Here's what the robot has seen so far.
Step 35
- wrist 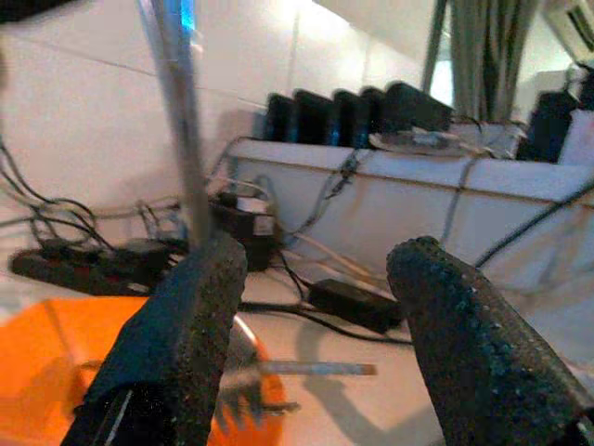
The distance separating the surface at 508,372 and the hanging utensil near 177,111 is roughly 0.110m.
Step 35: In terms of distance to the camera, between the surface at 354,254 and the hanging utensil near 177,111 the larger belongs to the surface at 354,254.
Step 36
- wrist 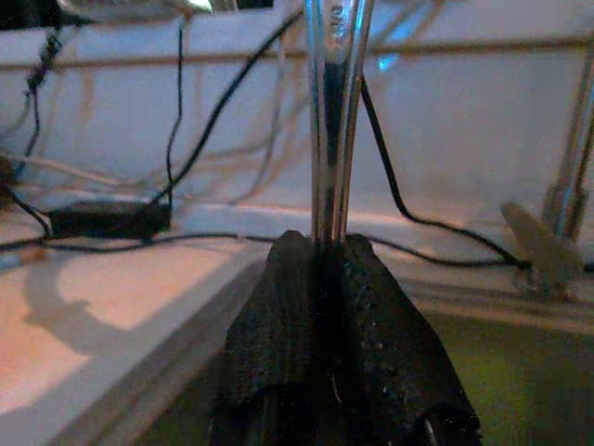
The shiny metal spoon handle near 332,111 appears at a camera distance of 0.077m.
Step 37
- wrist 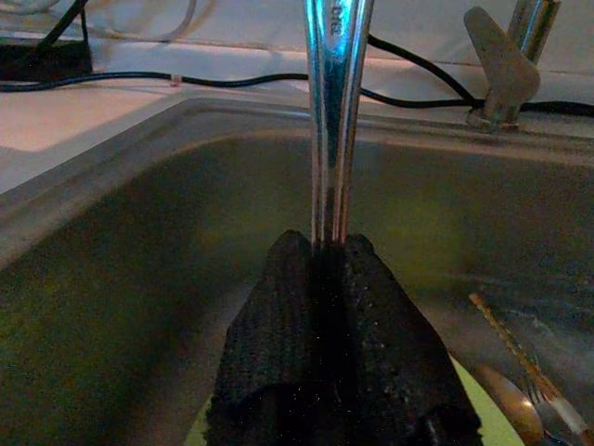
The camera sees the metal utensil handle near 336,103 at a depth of 0.078m.
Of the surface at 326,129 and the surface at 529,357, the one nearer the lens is the surface at 326,129.
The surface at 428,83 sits 0.327m from the camera.
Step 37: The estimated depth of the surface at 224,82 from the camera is 0.363m.
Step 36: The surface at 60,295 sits 0.320m from the camera.
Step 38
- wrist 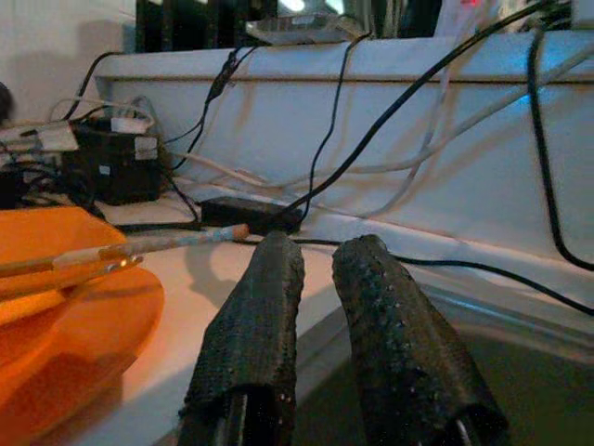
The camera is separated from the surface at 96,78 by 0.712m.
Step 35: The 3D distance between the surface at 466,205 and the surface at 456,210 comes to 0.014m.
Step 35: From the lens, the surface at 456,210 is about 0.450m away.
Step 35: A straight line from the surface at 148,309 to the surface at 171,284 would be 0.007m long.
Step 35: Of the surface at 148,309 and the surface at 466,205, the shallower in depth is the surface at 148,309.
